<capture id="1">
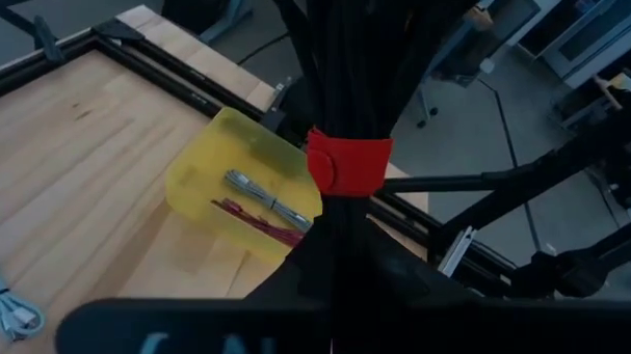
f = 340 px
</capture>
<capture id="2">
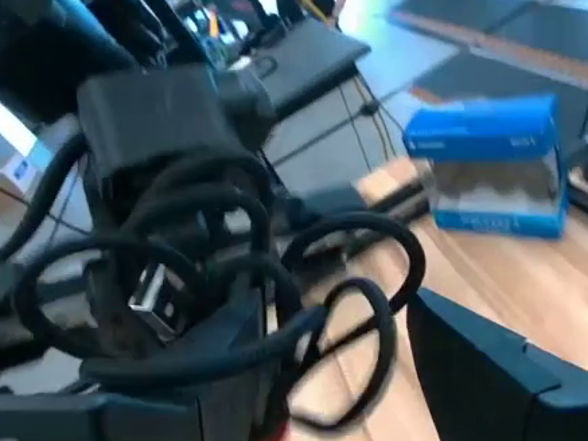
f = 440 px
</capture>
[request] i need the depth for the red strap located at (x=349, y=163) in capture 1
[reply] 0.09m
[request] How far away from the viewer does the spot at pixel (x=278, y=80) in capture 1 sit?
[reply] 2.31m
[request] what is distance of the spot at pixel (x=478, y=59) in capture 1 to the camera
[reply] 2.55m
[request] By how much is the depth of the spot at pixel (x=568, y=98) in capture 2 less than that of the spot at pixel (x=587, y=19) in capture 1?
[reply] 2.80m
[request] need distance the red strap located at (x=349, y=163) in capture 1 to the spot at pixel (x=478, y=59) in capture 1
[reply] 2.90m
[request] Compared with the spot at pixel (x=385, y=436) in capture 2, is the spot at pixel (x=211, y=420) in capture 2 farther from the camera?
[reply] No
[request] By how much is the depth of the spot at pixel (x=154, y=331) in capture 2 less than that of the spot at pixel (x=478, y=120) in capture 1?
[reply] 3.52m
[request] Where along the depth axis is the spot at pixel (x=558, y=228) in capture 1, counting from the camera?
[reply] 3.11m
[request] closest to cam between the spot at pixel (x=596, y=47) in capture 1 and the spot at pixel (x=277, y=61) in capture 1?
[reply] The spot at pixel (x=277, y=61) in capture 1
